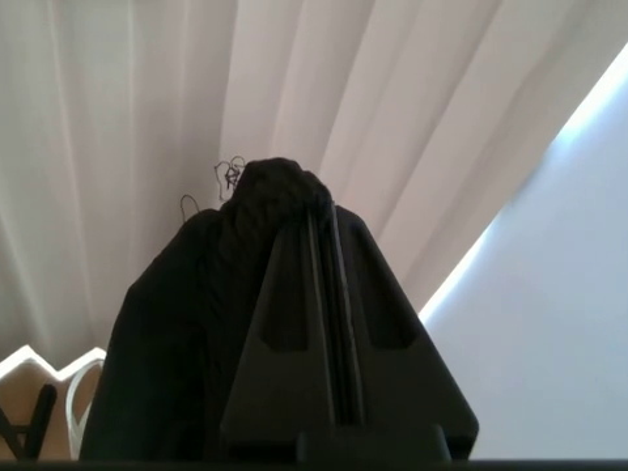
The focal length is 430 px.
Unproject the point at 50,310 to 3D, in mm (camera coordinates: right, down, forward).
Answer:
(-655, 187, 1028)

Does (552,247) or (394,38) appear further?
(552,247)

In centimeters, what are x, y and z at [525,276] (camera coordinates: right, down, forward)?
(44.0, 8.6, 92.0)

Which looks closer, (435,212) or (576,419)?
(576,419)

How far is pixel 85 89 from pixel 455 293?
37.26 inches

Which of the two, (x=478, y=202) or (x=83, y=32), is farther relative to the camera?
(x=478, y=202)

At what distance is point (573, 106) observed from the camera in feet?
2.662

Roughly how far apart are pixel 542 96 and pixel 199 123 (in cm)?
62.0

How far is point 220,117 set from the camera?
0.739 m

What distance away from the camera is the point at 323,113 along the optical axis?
0.766 m

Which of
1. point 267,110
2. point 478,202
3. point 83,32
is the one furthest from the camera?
point 478,202

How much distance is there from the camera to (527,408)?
0.877 m

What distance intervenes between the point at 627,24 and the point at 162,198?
0.862 metres

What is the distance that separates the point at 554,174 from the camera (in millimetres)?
878

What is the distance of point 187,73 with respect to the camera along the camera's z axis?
691mm

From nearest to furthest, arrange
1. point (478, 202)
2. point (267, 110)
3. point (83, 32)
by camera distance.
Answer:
point (83, 32) < point (267, 110) < point (478, 202)

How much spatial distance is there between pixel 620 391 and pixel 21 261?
1133 mm

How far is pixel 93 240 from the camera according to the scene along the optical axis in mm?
948

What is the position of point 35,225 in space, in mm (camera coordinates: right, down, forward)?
(-565, -20, 840)

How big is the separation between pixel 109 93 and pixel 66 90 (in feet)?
0.285

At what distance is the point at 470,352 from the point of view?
105.9cm

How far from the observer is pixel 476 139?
852 mm

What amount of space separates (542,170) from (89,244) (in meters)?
0.999
